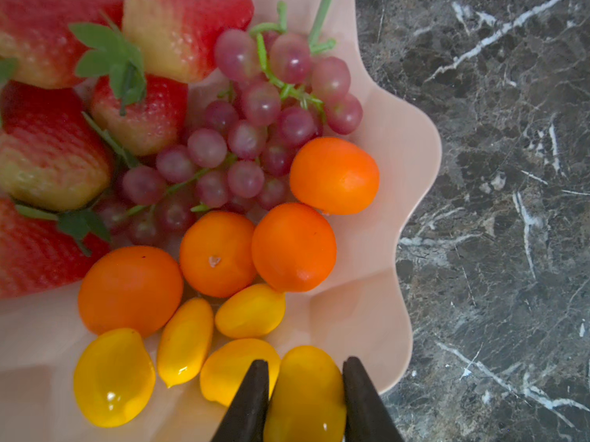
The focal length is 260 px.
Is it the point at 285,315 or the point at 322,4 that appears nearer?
the point at 322,4

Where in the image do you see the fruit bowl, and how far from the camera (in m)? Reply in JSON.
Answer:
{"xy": [379, 315], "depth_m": 0.126}

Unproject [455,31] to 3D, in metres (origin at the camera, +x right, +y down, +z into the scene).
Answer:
(0.132, -0.145, 0.214)

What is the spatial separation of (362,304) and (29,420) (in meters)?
0.147

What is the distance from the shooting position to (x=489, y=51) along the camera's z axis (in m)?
0.220

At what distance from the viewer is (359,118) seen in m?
0.133

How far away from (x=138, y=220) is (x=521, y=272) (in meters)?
0.284

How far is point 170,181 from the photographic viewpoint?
135 mm

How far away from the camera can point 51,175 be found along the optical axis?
0.374 ft

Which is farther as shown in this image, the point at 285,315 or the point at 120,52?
the point at 285,315

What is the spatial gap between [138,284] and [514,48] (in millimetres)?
328

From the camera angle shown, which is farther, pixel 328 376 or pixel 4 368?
pixel 4 368

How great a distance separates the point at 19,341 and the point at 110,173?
79mm

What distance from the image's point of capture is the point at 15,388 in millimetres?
113

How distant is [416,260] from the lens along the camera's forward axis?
195 mm

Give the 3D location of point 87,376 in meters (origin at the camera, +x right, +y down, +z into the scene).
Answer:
(-0.081, 0.057, 0.105)

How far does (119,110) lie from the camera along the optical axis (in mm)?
119

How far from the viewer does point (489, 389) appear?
0.660 ft
